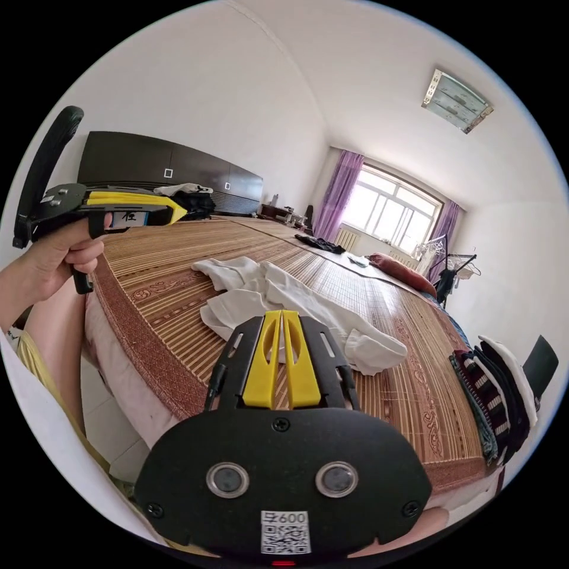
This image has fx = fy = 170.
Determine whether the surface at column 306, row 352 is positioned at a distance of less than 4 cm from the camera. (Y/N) N
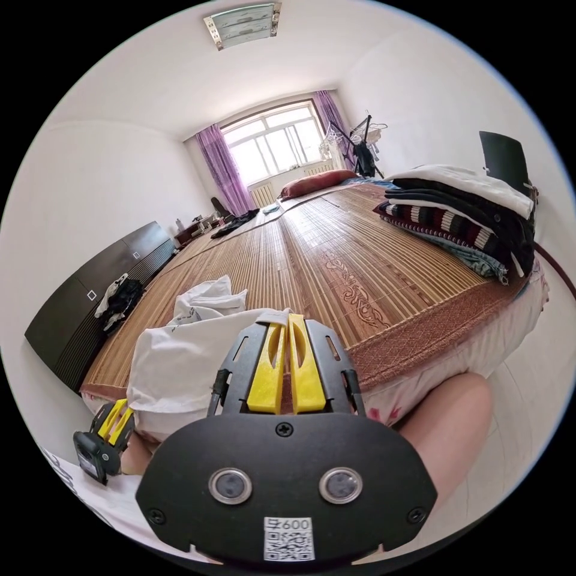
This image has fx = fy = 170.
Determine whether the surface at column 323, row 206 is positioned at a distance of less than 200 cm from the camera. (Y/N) Y
